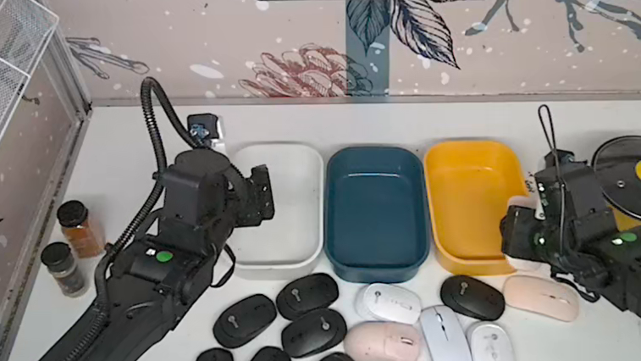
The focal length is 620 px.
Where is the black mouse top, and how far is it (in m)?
(307, 294), 0.940 m
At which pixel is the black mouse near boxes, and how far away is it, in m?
(462, 294), 0.928 m
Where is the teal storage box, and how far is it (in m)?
(376, 200), 1.076 m
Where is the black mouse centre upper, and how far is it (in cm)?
(316, 331), 89.6 cm
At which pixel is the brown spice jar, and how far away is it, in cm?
(83, 239), 96.8 cm
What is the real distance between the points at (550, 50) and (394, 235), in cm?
50.3
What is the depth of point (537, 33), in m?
1.173
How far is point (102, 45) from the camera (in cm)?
118.2
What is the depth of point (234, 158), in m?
1.062
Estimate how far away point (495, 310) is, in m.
0.937
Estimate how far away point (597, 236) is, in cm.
67.0
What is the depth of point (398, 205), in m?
1.067
